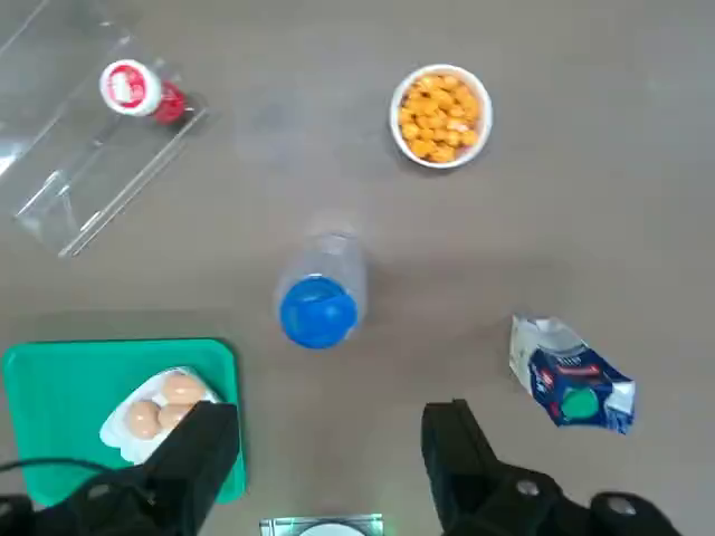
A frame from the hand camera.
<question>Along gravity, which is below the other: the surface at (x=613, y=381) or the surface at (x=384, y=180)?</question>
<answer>The surface at (x=384, y=180)</answer>
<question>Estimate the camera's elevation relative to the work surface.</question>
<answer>59.8 centimetres</answer>
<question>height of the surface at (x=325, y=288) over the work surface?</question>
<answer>24.2 centimetres</answer>
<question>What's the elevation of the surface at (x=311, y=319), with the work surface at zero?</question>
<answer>24.9 centimetres</answer>
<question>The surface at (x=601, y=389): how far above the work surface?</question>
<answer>18.6 centimetres</answer>
